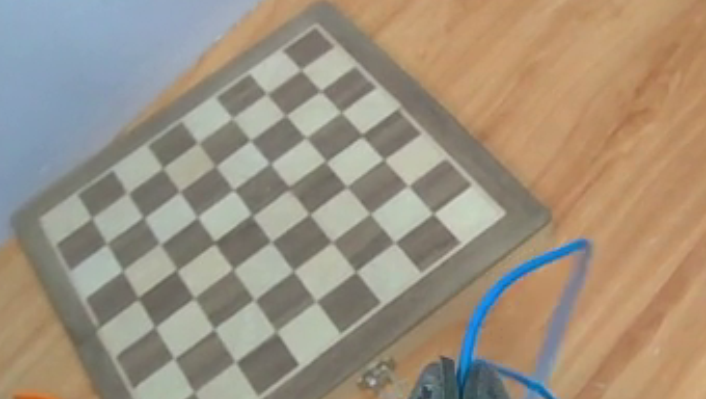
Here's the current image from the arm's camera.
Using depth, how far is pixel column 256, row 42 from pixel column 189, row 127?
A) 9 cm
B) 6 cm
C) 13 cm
A)
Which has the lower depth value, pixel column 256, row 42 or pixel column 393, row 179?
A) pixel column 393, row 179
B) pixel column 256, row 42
A)
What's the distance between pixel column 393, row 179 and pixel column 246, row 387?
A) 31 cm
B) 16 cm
B)
